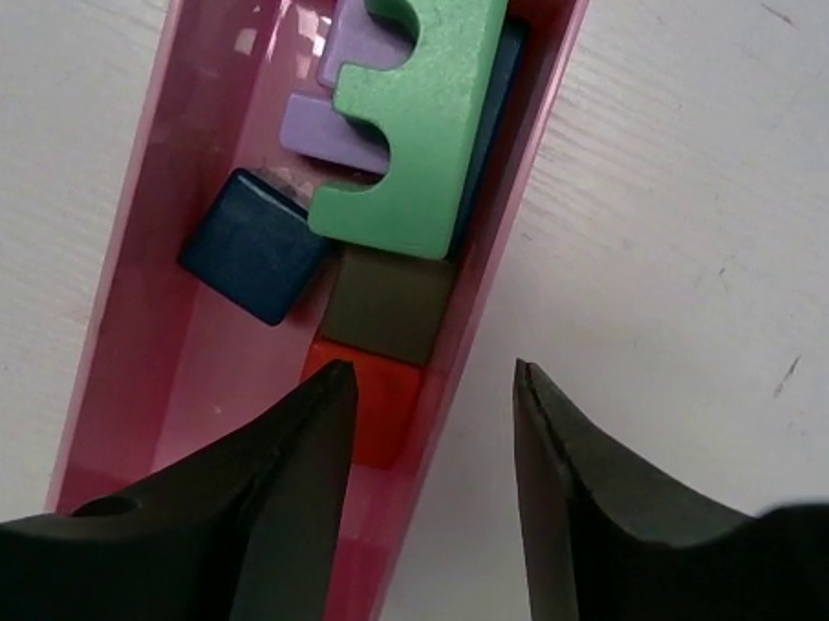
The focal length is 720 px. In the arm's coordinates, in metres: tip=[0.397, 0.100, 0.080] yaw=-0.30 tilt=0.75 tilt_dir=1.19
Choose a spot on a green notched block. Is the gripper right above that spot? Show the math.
Green notched block: pixel (423, 105)
Spot straight below the gripper: (432, 371)
Offset right in the picture ≈ -0.002 m
Offset up in the picture ≈ 0.056 m
Picture right, in the arm's axes = (cos(yaw), sin(yaw)) = (cos(-0.30), sin(-0.30)) = (0.955, -0.296)
Picture up, in the arm's axes = (-sin(yaw), cos(yaw)) = (0.296, 0.955)
Move = offset right · picture right + offset up · picture up = -0.002 · (0.955, -0.296) + 0.056 · (0.296, 0.955) = (0.015, 0.054) m
New position = tip + move = (0.397, 0.100) + (0.015, 0.054) = (0.412, 0.154) m
Length of the move = √(0.015² + 0.054²) = 0.056 m
Lined up (within 0.02 m)? 0.056 ≥ 0.02, so no
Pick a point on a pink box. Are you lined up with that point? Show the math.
Pink box: pixel (180, 367)
Spot straight below the gripper: (432, 371)
Offset right in the picture ≈ -0.074 m
Offset up in the picture ≈ -0.012 m
Picture right, in the arm's axes = (cos(yaw), sin(yaw)) = (cos(-0.30), sin(-0.30)) = (0.955, -0.296)
Picture up, in the arm's axes = (-sin(yaw), cos(yaw)) = (0.296, 0.955)
Move = offset right · picture right + offset up · picture up = -0.074 · (0.955, -0.296) + (-0.012) · (0.296, 0.955) = (-0.074, 0.010) m
New position = tip + move = (0.397, 0.100) + (-0.074, 0.010) = (0.323, 0.110) m
Length of the move = √((-0.074)² + 0.010²) = 0.075 m
Lined up (within 0.02 m)? 0.075 ≥ 0.02, so no
